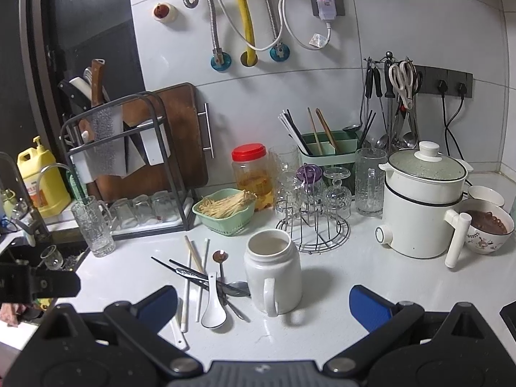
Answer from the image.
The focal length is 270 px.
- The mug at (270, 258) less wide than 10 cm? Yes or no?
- Yes
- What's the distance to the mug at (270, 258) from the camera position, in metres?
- Around 0.369 m
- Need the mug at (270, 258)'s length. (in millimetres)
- Around 140 mm
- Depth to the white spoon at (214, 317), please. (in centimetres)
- Around 42.8 cm
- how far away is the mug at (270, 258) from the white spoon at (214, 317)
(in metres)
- Around 0.156 m
